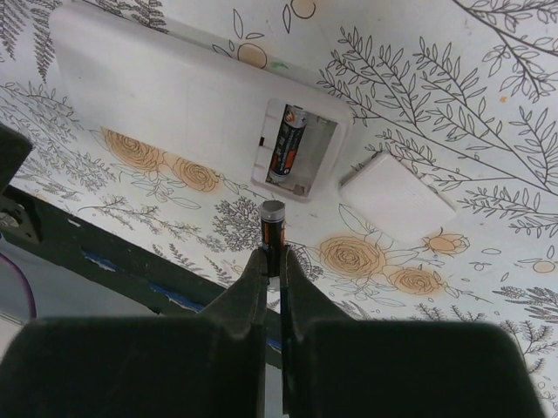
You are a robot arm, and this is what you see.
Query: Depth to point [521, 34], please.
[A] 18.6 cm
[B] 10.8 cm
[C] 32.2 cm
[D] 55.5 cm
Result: B
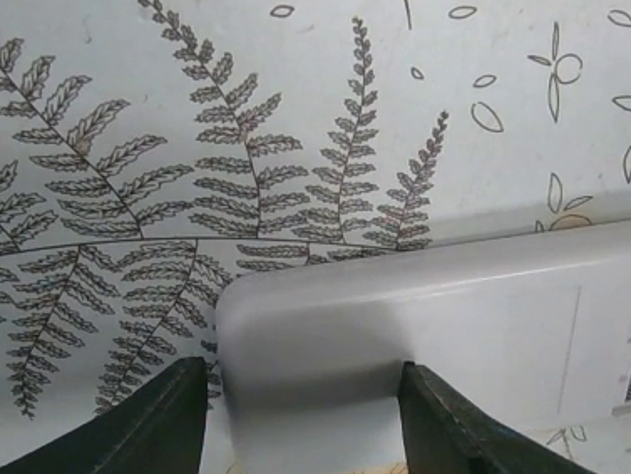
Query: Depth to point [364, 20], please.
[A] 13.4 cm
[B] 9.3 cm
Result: A
